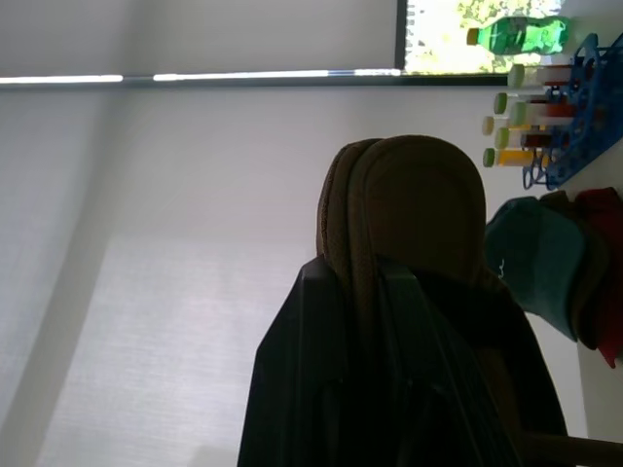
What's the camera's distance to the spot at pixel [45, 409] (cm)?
81.9 centimeters

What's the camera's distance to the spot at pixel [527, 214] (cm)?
54.5 centimeters

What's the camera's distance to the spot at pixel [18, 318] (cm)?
89.4 centimeters

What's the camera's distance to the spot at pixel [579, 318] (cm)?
44.3 centimeters

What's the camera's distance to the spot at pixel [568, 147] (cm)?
55.2 centimeters

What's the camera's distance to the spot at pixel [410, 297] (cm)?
7.3 centimeters

